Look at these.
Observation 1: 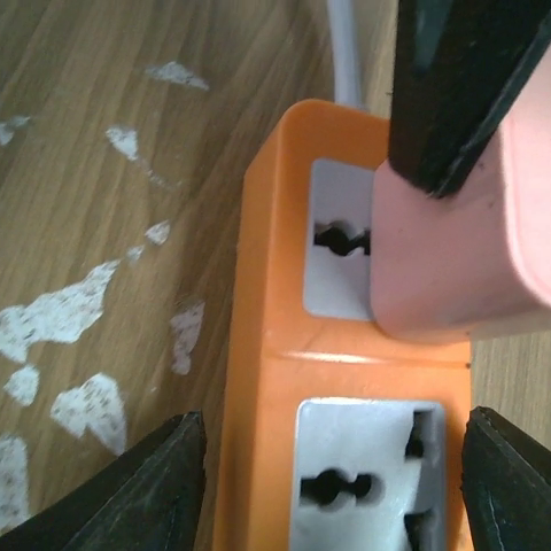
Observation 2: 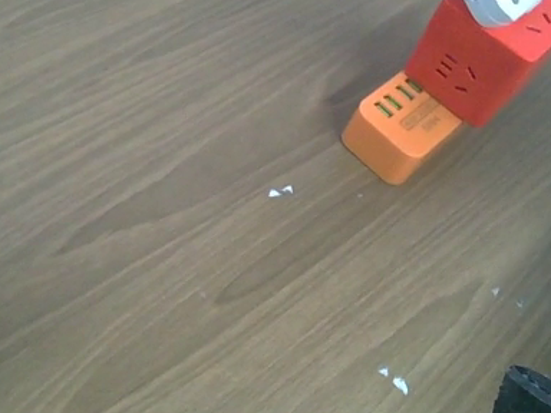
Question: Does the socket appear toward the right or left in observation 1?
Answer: right

